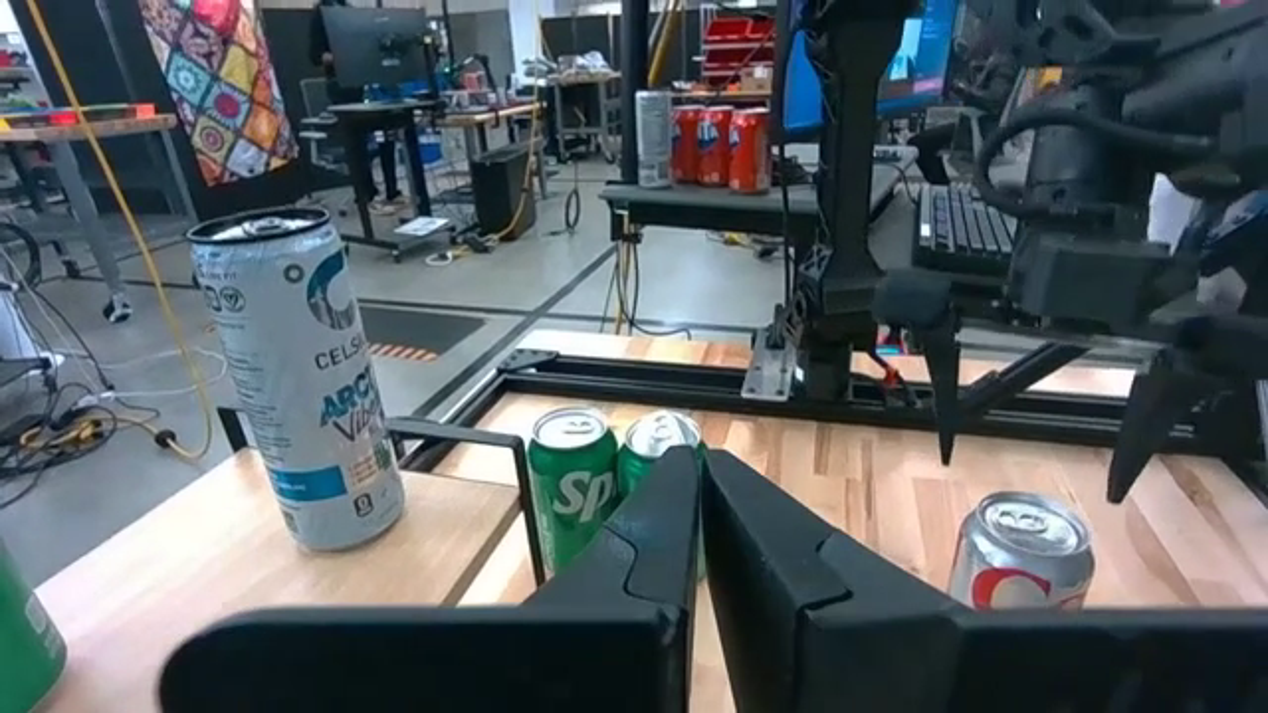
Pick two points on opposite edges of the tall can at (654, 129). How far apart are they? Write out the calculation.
Actual span ≈ 15.1 cm
Edge pixels: (654, 92), (654, 187)
Span in the image = 187 - 92 = 95 px
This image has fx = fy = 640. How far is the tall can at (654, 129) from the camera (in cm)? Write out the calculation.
Depth = focal length × actual span / span in the image = 640 × 15.1 / 95 = 101.7 cm
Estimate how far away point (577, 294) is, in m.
3.446
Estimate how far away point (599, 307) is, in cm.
326.2
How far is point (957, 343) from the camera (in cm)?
34.9
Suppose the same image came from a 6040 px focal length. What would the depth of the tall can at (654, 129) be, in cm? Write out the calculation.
Depth = focal length × actual span / span in the image = 6040 × 15.1 / 95 = 960.0 cm
